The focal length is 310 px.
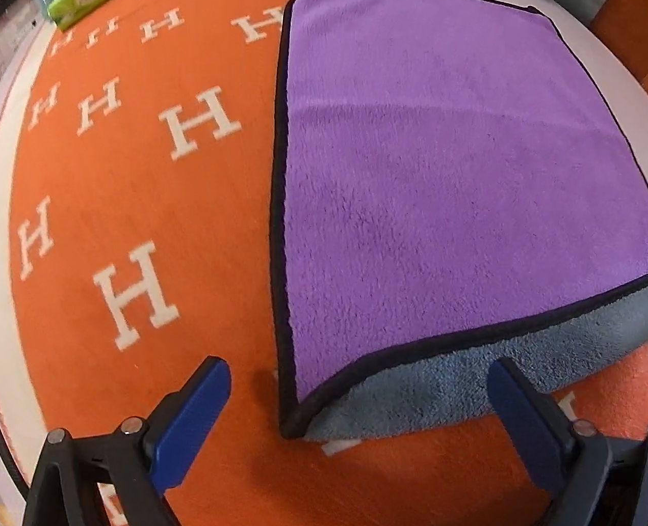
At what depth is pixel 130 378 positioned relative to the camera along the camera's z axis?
0.429ft

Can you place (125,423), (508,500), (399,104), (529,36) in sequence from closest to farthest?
(125,423) < (508,500) < (399,104) < (529,36)

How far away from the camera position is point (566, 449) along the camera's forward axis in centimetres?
4.9

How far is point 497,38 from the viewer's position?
0.611 ft

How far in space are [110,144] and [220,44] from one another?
111 millimetres

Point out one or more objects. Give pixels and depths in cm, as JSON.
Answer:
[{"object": "purple towel", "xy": [449, 167], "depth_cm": 15.1}]

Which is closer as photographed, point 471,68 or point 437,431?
point 437,431

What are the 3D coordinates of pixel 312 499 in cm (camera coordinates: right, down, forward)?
(-0.8, 10.8, 11.5)

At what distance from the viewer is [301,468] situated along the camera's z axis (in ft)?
0.391

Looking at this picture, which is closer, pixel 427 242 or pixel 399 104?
pixel 427 242

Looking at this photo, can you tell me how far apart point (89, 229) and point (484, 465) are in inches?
10.04

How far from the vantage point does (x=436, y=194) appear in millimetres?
146

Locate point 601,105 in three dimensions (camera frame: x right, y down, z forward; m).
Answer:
(0.248, -0.150, 0.173)

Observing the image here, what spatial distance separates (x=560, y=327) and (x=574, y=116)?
6.88 inches

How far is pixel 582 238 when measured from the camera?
139 mm

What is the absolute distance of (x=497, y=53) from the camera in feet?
0.591

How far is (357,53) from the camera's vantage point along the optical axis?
17.5 centimetres

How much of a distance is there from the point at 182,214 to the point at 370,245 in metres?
0.098
